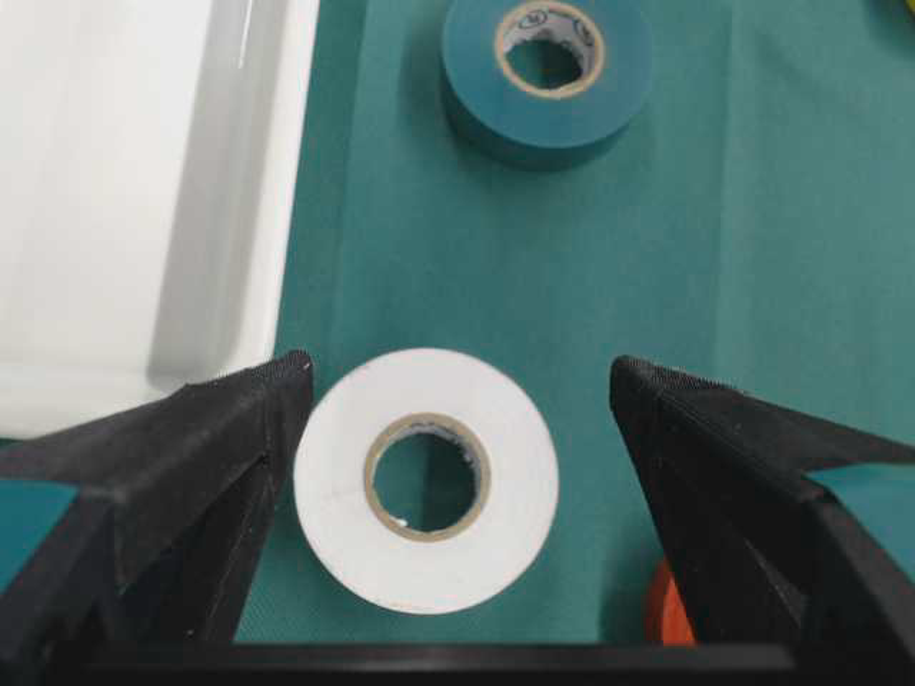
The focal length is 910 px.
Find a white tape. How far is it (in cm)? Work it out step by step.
Location: (502, 472)
Endpoints: (426, 349), (426, 613)
Apparent span = 613 − 349 = 264 px
Physical span ≈ 7.5 cm
Depth = focal length × physical span ÷ apparent span = 910 × 7.5 ÷ 264 = 25.9 cm
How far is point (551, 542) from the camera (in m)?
0.28
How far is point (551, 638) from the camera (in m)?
0.27
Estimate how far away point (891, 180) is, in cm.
32.2
